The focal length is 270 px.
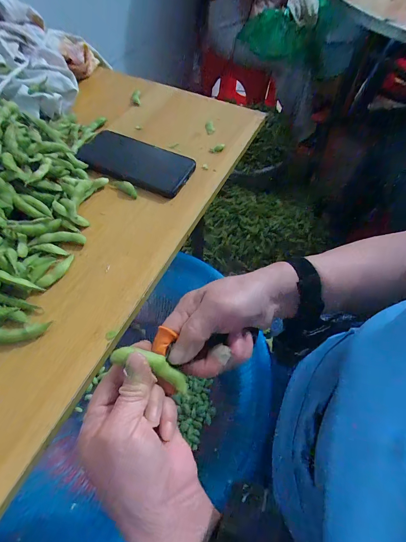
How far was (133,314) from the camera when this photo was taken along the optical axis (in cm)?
28.5

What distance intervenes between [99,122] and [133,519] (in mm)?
494

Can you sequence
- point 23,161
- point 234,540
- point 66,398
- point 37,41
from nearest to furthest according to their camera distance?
point 234,540 → point 66,398 → point 23,161 → point 37,41

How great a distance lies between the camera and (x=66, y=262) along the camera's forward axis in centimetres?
31.3

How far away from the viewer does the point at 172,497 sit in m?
0.173

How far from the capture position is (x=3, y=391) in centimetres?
24.4

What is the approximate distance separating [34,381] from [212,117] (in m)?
0.432

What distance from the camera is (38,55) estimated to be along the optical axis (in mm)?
460

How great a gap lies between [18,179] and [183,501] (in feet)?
1.179

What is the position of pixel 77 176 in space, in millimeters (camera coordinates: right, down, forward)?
(-175, -132, 383)

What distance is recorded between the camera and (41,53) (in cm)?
46.5

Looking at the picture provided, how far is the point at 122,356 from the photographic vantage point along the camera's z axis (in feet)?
0.688

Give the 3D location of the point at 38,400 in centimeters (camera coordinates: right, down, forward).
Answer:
(-14.7, 11.6, 24.5)

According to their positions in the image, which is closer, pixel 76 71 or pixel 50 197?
pixel 50 197

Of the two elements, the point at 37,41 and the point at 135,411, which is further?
the point at 37,41

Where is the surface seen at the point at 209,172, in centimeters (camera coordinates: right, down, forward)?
(0.9, -14.8, 41.1)

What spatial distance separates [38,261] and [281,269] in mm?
265

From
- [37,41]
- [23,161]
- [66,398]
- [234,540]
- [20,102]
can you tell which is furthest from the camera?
[37,41]

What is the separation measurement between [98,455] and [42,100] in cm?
49.9

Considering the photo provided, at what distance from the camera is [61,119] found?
1.498 ft

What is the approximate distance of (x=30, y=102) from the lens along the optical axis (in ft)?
1.382

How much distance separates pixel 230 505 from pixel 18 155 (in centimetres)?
41.4

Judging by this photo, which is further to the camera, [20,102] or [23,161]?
[20,102]
